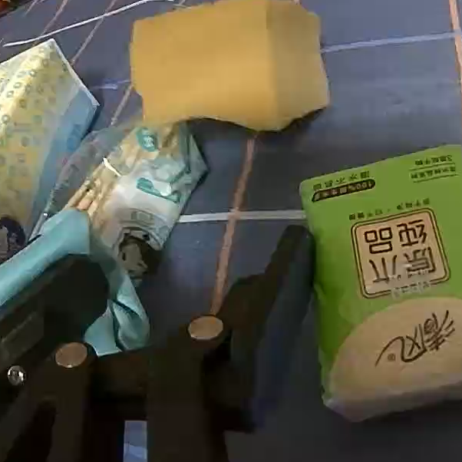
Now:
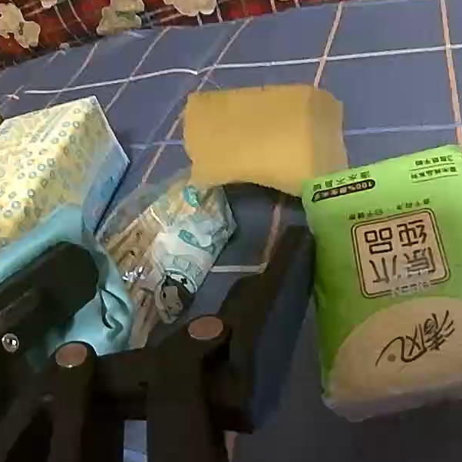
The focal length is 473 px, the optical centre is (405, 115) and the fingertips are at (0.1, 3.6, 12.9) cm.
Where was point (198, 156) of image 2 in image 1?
[147, 92]
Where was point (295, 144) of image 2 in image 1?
[256, 68]
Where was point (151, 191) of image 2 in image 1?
[107, 136]
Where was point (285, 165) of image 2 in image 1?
[245, 93]
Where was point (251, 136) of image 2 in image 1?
[204, 63]
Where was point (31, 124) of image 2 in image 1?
out of view
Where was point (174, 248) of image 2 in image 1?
[133, 200]
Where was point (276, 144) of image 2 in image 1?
[233, 70]
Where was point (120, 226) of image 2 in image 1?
[75, 181]
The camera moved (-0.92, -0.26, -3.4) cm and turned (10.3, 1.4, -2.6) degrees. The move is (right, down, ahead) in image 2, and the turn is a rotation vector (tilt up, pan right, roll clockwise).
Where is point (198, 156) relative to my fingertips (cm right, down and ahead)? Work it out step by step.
Same point in image 1: (147, 92)
Lens distortion: too large to triangulate
Depth by eye ≈ 17.8 cm
Right of the camera ≈ -8.4 cm
Down from the camera ≈ 1.7 cm
From the fingertips = (right, down, depth) − fingertips = (-8.4, 1.7, 17.8) − (0.1, 3.6, 12.9) = (-8.5, -1.9, 4.9) cm
Between the fingers? no
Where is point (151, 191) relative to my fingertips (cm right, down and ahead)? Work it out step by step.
Same point in image 1: (107, 136)
Lens distortion: too large to triangulate
Depth by eye ≈ 21.0 cm
Right of the camera ≈ -12.7 cm
Down from the camera ≈ 3.8 cm
From the fingertips = (right, down, depth) − fingertips = (-12.7, 3.8, 21.0) − (0.1, 3.6, 12.9) = (-12.8, 0.2, 8.1) cm
Between the fingers? no
